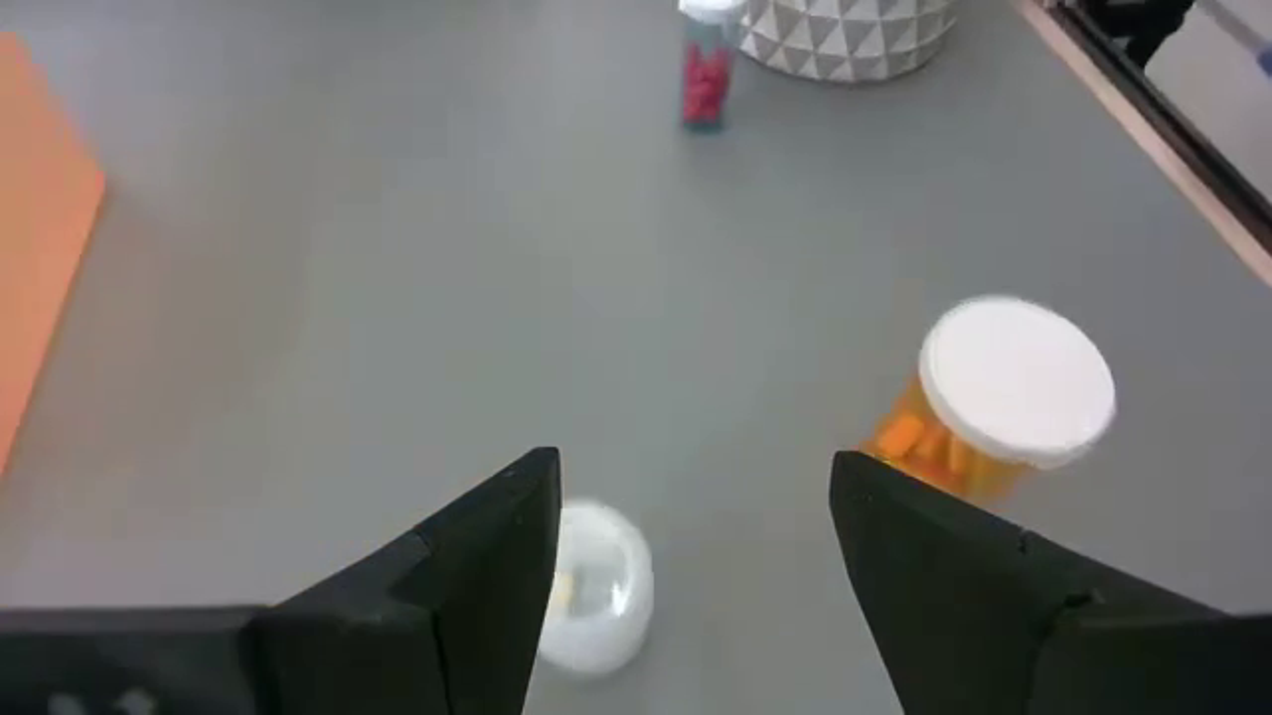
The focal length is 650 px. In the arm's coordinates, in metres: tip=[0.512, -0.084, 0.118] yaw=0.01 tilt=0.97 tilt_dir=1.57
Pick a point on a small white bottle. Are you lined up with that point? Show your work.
Small white bottle: at (593, 582)
Where the gripper would land, going straight down: (674, 622)
Offset right in the picture ≈ -0.020 m
Offset up in the picture ≈ -0.008 m, after correcting for the viewing angle (in raw pixels, the point is above the landing spot)
Picture right, in the arm's axes = (cos(yaw), sin(yaw)) = (cos(0.01), sin(0.01)) = (1.000, 0.010)
Picture up, in the arm's axes = (-sin(yaw), cos(yaw)) = (-0.010, 1.000)
Move = offset right · picture right + offset up · picture up = -0.020 · (1.000, 0.010) + (-0.008) · (-0.010, 1.000) = (-0.020, -0.008) m
New position = tip + move = (0.512, -0.084) + (-0.020, -0.008) = (0.492, -0.092) m
Length of the move = √((-0.020)² + (-0.008)²) = 0.022 m
Lined up (within 0.02 m)? 0.022 ≥ 0.02, so no
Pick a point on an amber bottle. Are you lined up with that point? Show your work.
Amber bottle: at (996, 406)
Where the gripper would land, going straight down: (674, 622)
Offset right in the picture ≈ 0.077 m
Offset up in the picture ≈ 0.034 m
Picture right, in the arm's axes = (cos(yaw), sin(yaw)) = (cos(0.01), sin(0.01)) = (1.000, 0.010)
Picture up, in the arm's axes = (-sin(yaw), cos(yaw)) = (-0.010, 1.000)
Move = offset right · picture right + offset up · picture up = 0.077 · (1.000, 0.010) + 0.034 · (-0.010, 1.000) = (0.077, 0.035) m
New position = tip + move = (0.512, -0.084) + (0.077, 0.035) = (0.589, -0.049) m
Length of the move = √(0.077² + 0.035²) = 0.085 m
Lined up (within 0.02 m)? 0.085 ≥ 0.02, so no
